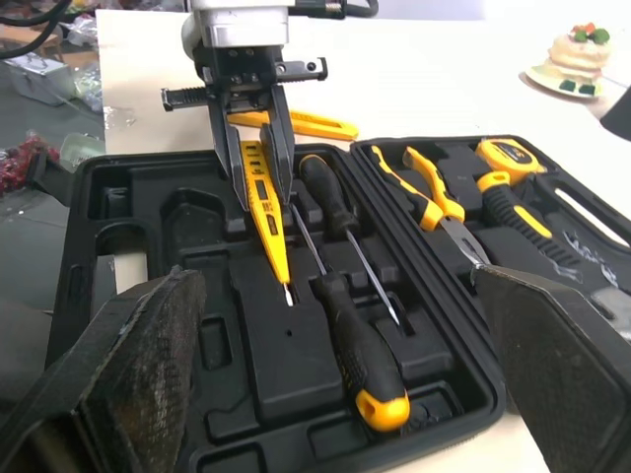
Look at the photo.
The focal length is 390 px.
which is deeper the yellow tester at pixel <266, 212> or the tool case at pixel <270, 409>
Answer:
the yellow tester
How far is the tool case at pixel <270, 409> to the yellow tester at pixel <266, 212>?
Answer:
12 centimetres
